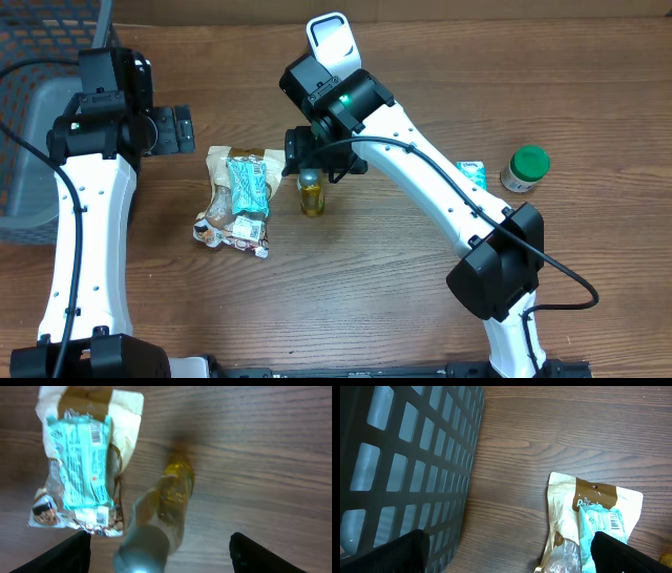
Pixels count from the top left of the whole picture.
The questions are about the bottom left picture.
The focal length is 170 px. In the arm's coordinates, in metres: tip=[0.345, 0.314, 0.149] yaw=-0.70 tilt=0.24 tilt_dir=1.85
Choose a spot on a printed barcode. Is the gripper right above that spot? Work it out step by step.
Printed barcode: pixel (94, 434)
Going straight down, the gripper lands at: (173, 512)
Offset right in the picture ≈ -0.118 m
Offset up in the picture ≈ 0.052 m
Picture right, in the arm's axes = (cos(yaw), sin(yaw)) = (cos(-0.70), sin(-0.70)) = (0.765, -0.644)
Picture up, in the arm's axes = (-sin(yaw), cos(yaw)) = (0.644, 0.765)
Move = offset right * picture right + offset up * picture up = -0.118 * (0.765, -0.644) + 0.052 * (0.644, 0.765) = (-0.057, 0.116) m
New position = tip + move = (0.345, 0.314) + (-0.057, 0.116) = (0.288, 0.430) m
Length of the move = sqrt((-0.057)^2 + 0.116^2) = 0.129 m
Lined up (within 0.02 m)? 0.129 >= 0.02, so no
